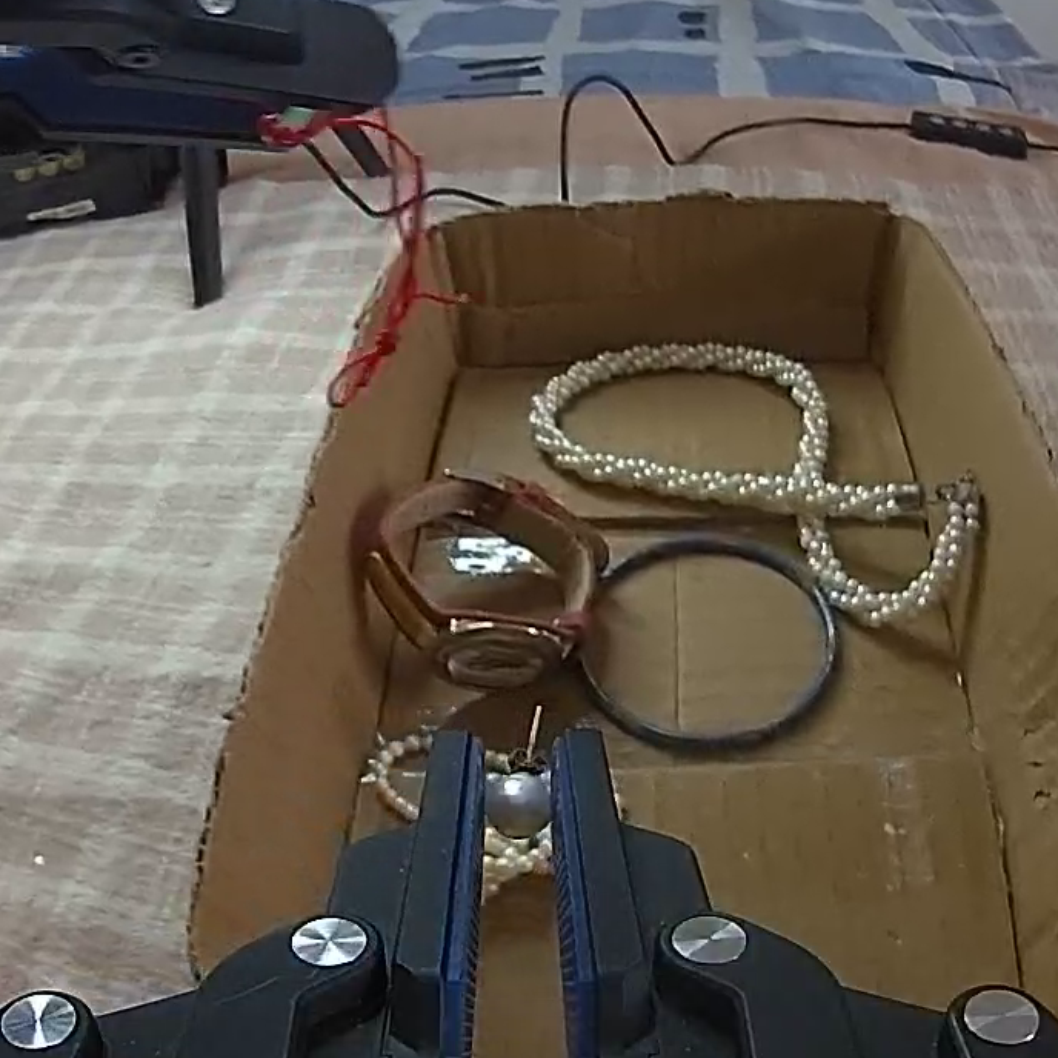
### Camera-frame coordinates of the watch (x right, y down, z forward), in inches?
(-0.3, 1.2, 8.8)

